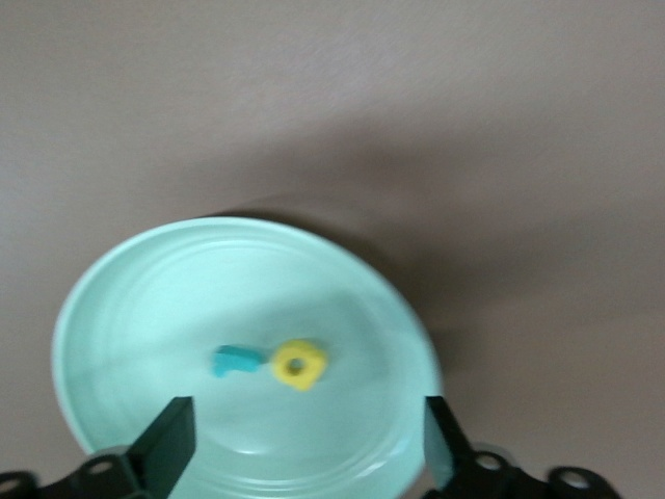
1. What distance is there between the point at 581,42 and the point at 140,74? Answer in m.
0.189
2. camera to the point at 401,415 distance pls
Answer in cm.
20.9
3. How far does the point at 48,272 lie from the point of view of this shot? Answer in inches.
8.4
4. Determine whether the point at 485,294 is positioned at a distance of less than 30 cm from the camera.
Yes.
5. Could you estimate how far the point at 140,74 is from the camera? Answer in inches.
7.0
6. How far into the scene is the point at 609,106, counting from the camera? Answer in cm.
17.0
